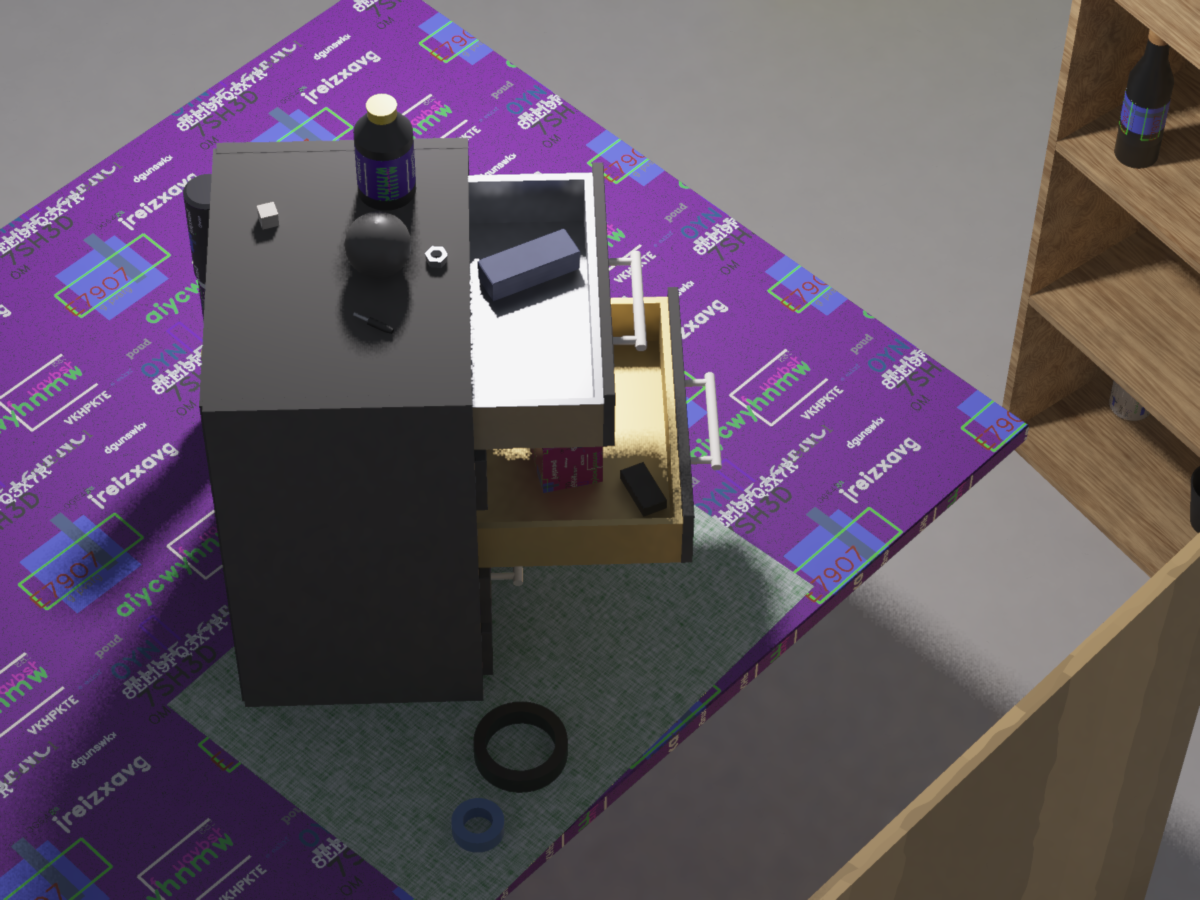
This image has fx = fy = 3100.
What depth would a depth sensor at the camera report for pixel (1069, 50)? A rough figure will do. 4.1 metres
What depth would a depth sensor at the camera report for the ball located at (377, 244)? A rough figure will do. 3.1 metres
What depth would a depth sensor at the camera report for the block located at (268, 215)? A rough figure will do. 3.1 metres
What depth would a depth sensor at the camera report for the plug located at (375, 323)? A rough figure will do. 3.1 metres
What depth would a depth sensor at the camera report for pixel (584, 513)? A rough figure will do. 3.3 metres
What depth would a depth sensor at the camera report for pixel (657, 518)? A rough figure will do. 3.2 metres
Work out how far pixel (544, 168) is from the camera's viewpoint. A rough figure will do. 3.9 metres
